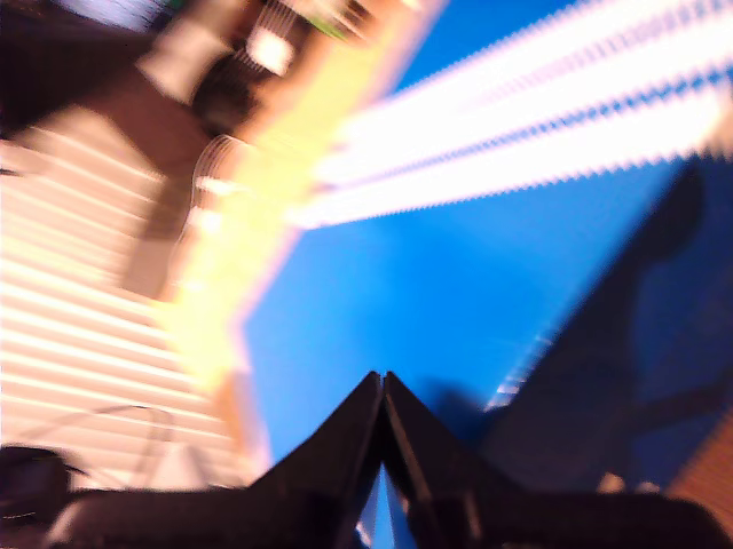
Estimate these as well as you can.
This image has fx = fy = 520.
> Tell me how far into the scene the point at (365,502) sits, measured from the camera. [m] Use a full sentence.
The point at (365,502) sits 0.10 m from the camera.
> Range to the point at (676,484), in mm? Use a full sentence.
The depth of the point at (676,484) is 205 mm.
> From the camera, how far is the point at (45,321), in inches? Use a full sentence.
Along the camera's viewing axis, the point at (45,321) is 34 in out.
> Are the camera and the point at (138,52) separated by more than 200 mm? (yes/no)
Yes
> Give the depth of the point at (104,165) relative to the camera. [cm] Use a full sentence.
The estimated depth of the point at (104,165) from the camera is 83 cm.
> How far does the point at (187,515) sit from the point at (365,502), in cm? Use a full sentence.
The actual distance between the point at (365,502) and the point at (187,515) is close to 5 cm.
